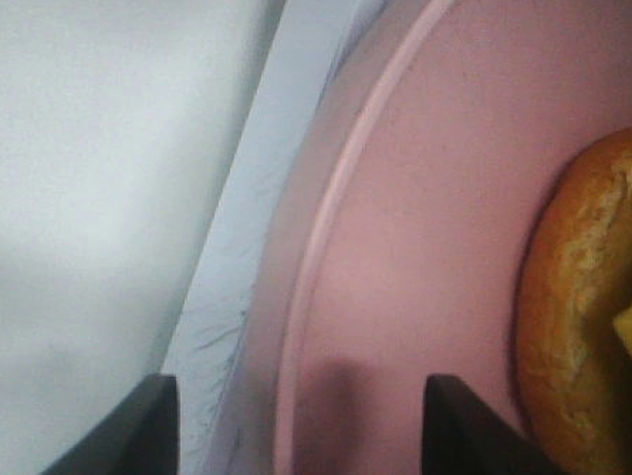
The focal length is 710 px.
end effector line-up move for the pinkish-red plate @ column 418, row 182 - Right 0.027 m, then up 0.027 m
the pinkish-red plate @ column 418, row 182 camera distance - 0.162 m
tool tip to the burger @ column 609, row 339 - 0.093 m
